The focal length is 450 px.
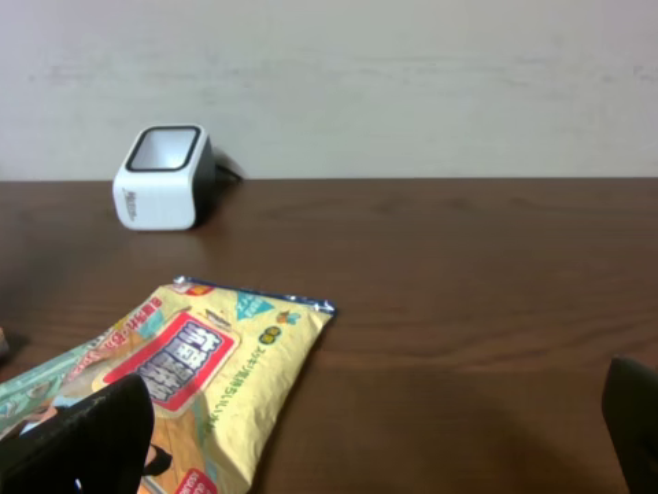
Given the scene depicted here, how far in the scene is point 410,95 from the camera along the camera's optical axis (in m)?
0.550

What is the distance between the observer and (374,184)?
0.588 meters

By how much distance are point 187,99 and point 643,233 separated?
0.561 m

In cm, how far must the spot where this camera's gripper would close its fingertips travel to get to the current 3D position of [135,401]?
4.7

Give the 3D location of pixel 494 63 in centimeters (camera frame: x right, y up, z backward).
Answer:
(20.1, 22.2, -52.1)

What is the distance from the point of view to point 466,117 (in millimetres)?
557

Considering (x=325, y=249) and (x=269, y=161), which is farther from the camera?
(x=269, y=161)

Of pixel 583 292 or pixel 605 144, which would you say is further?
pixel 605 144

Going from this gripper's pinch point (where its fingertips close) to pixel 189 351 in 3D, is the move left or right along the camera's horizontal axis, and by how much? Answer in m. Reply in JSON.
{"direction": "left", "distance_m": 0.095}

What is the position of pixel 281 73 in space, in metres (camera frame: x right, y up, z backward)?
(-0.057, 0.214, -0.553)

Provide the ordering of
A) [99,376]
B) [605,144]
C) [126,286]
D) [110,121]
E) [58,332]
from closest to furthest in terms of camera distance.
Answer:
[99,376], [58,332], [126,286], [605,144], [110,121]

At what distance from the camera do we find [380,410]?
0.934ft

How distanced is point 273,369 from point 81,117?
497mm

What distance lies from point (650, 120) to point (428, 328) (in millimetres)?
446

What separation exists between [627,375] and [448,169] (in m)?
0.539

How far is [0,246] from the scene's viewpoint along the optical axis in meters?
0.507

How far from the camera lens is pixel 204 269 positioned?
0.441 m

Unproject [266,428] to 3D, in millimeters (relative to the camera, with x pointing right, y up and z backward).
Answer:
(-36, -106, -263)

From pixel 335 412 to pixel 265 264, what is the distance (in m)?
0.192

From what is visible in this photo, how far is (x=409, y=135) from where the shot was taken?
0.576m

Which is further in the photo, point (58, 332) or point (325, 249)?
point (325, 249)

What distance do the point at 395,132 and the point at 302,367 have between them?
0.362 m

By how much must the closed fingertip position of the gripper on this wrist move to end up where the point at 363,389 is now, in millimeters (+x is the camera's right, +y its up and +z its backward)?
(16, -62, -206)

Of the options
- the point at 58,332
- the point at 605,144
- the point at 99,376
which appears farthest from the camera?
the point at 605,144

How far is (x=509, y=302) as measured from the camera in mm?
365

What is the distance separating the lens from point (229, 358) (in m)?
0.291

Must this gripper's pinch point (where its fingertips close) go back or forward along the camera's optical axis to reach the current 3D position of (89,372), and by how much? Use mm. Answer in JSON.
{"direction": "forward", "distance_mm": 150}
